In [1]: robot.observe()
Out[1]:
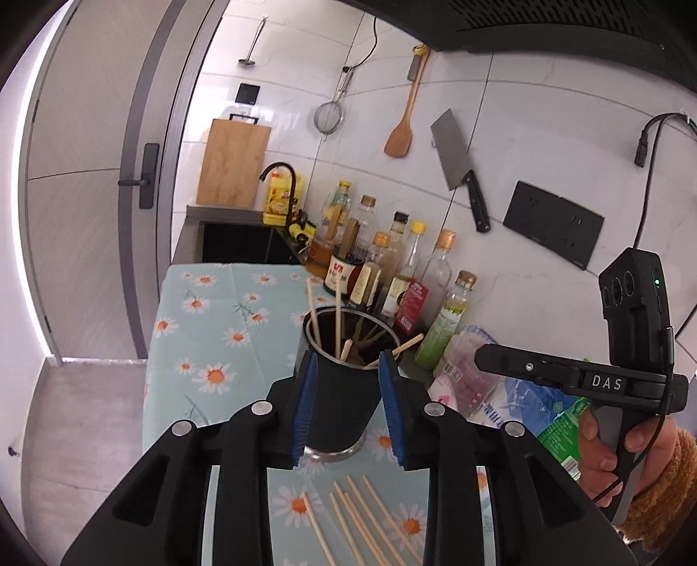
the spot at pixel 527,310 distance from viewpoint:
38.3 cm
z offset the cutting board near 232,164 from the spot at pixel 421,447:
86.9 cm
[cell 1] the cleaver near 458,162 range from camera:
47.9 cm
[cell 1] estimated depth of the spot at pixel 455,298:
45.8 cm
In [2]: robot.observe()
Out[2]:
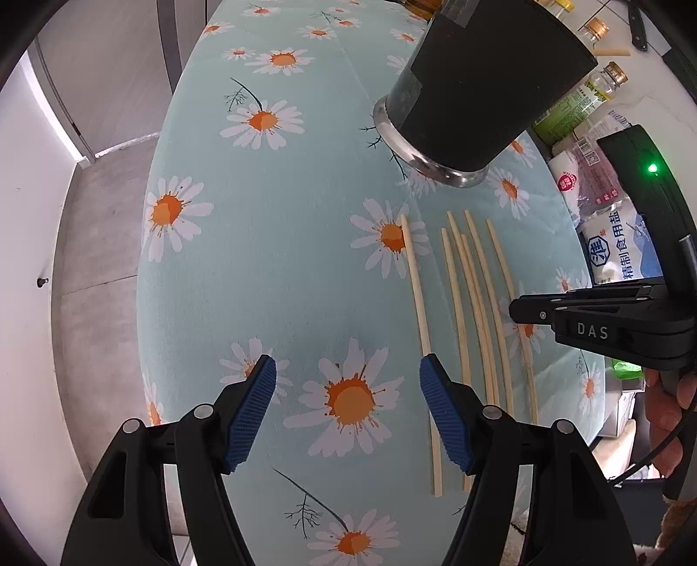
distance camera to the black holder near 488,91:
11.4 cm
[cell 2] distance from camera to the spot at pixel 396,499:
13.3 cm
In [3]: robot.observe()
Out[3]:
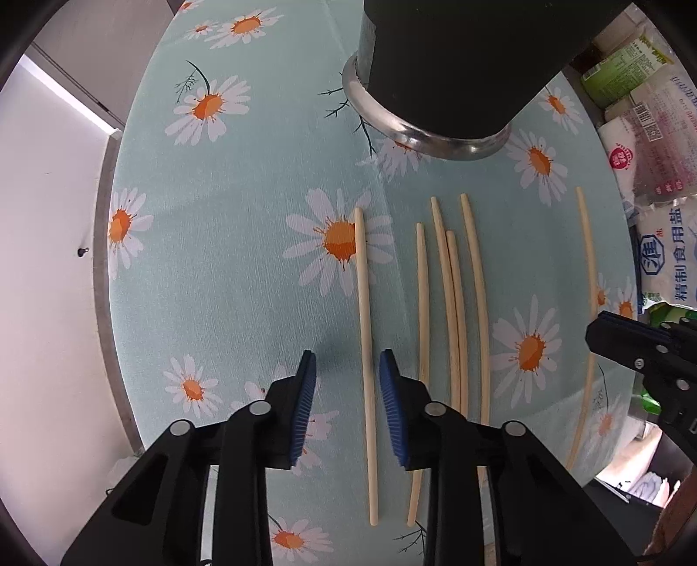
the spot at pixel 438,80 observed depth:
8.8 cm
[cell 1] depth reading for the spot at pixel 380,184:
71.7 cm
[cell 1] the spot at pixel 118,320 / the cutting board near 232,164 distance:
97.8 cm
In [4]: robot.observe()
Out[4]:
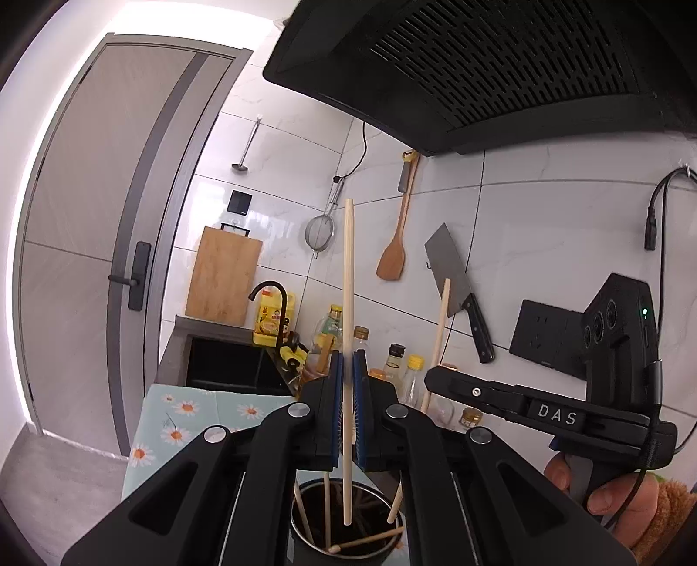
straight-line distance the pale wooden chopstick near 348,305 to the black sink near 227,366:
102.7 cm
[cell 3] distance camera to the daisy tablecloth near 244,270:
13.0 cm
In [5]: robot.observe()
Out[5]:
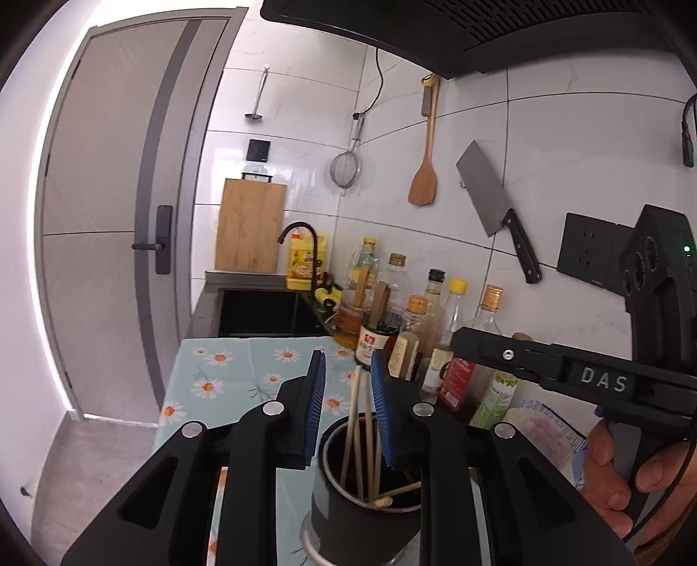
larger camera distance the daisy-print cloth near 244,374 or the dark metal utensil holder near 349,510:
the daisy-print cloth
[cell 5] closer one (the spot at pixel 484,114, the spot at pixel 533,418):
the spot at pixel 533,418
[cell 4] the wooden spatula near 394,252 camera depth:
67.9 cm
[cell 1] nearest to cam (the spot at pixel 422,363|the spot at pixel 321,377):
the spot at pixel 321,377
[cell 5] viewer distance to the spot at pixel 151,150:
74.6 cm
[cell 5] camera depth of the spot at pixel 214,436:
7.2 cm
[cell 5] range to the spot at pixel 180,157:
81.1 cm
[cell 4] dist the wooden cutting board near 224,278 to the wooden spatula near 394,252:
69.5 cm
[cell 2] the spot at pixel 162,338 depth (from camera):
12.2 cm
